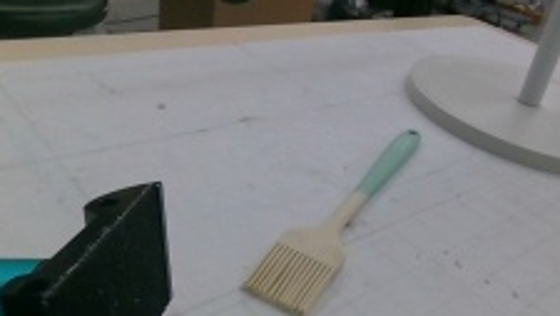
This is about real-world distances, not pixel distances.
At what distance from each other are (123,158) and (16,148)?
53 mm

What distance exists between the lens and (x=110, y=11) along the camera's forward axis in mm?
2479

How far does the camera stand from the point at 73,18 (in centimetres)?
112.2

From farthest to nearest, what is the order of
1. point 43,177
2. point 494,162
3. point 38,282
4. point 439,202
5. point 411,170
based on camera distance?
point 494,162 > point 411,170 > point 439,202 > point 43,177 > point 38,282

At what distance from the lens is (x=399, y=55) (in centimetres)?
54.3

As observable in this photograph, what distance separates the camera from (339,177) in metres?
0.32

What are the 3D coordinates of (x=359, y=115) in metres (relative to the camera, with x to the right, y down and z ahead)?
(0.059, -0.031, 0.399)

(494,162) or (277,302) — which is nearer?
(277,302)

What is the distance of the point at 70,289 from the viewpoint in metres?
0.07

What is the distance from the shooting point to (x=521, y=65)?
592mm

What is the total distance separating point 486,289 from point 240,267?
11.7 cm

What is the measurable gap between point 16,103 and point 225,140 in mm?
124

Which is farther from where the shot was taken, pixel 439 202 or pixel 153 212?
pixel 439 202

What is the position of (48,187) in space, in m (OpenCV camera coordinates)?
(-0.110, 0.015, 0.266)

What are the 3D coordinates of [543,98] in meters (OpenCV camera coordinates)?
(0.236, -0.054, 0.469)

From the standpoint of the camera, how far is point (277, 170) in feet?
1.03

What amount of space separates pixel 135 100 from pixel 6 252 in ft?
0.51

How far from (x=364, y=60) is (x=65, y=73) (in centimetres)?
26.0

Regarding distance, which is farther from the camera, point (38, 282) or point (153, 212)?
point (153, 212)

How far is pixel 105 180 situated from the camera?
0.914 ft

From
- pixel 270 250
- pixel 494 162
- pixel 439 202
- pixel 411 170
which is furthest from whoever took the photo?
pixel 494 162

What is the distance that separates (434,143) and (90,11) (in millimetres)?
955

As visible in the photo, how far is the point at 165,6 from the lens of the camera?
6.362ft
